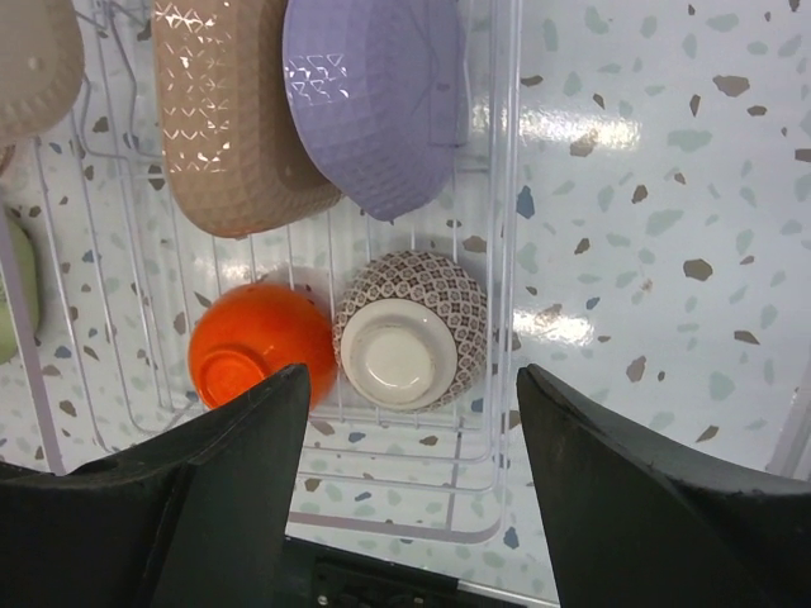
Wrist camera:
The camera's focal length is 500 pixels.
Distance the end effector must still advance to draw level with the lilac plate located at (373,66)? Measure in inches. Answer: 4.6 in
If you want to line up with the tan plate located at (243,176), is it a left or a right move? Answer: Left
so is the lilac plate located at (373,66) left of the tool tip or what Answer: Yes
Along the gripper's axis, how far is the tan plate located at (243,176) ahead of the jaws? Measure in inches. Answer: 3.8 in
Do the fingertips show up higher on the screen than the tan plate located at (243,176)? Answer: No
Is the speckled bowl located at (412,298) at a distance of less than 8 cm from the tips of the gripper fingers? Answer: No
